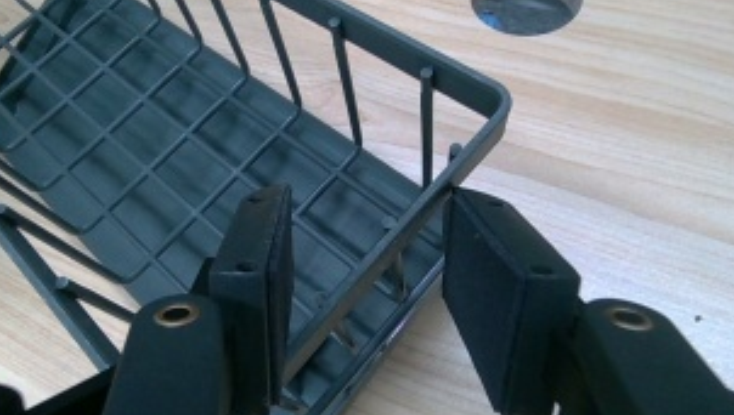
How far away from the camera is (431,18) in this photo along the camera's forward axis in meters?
0.255

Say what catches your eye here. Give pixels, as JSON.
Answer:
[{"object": "basket", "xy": [115, 129]}]

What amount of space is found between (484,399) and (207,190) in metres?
0.120

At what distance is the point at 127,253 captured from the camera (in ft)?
0.630

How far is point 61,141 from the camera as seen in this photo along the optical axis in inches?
8.37

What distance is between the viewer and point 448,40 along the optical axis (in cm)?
24.8

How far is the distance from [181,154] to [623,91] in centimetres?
18.1

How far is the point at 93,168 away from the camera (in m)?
0.204

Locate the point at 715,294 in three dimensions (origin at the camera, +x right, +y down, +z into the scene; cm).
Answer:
(11.7, 3.0, 18.6)

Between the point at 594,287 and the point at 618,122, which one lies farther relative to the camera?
the point at 618,122

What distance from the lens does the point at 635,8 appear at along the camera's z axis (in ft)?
0.800

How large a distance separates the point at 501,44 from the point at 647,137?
73 millimetres

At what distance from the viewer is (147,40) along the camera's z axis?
0.219m

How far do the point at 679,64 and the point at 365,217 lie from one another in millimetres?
154

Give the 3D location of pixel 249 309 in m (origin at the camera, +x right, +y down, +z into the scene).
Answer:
(-0.016, 0.014, 0.072)

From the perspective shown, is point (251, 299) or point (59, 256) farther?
point (59, 256)

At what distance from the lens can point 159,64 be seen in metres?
0.218

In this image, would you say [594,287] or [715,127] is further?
[715,127]
